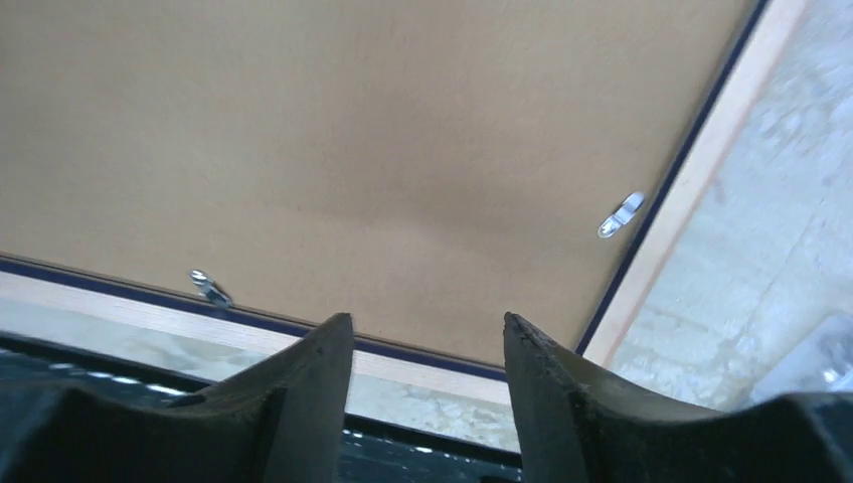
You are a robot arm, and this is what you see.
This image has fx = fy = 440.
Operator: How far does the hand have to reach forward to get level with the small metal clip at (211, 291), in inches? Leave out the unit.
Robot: 2.1
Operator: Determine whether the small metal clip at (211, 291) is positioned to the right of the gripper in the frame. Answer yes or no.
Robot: no
